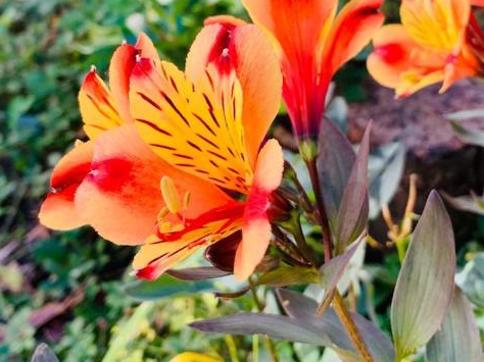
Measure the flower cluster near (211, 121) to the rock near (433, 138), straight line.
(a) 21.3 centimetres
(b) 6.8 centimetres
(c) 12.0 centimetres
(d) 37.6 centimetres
d

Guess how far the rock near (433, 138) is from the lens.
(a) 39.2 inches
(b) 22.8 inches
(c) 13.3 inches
b

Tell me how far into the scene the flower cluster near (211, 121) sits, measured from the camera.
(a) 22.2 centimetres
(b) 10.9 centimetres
a

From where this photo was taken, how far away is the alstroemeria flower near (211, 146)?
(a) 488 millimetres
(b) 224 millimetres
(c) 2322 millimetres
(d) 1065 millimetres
b

